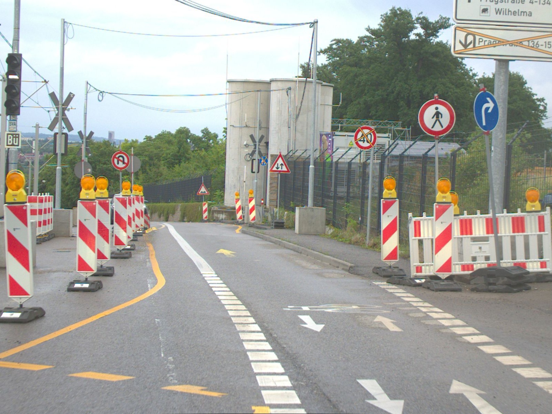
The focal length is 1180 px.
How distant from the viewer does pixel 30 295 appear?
13.2 m

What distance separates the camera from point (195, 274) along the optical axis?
64.6 ft

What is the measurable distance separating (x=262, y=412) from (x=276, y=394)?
687 millimetres

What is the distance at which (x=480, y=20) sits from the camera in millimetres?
18895

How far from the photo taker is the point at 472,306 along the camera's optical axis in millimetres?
14886

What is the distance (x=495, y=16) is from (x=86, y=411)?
1282 cm

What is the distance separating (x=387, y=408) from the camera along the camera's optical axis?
808 cm

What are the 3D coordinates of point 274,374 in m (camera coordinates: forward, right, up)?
(9.57, -0.01, -1.35)

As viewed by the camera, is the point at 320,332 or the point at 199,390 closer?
the point at 199,390

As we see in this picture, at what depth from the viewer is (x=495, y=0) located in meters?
18.9

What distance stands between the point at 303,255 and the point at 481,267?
774 centimetres

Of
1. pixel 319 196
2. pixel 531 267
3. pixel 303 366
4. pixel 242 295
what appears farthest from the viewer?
pixel 319 196

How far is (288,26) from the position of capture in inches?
1472

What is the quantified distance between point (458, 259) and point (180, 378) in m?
8.93

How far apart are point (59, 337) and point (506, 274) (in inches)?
323

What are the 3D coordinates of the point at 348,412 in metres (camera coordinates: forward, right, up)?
(7.94, 0.49, -1.37)

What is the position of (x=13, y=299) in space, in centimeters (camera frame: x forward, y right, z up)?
(1314, -292, -103)

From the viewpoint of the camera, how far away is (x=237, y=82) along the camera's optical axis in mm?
76862

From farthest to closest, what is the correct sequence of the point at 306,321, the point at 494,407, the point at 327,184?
the point at 327,184
the point at 306,321
the point at 494,407

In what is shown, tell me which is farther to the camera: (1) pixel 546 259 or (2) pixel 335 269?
(2) pixel 335 269

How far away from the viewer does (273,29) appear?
37.4 metres

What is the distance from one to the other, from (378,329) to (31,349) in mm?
3694

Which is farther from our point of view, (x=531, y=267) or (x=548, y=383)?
(x=531, y=267)
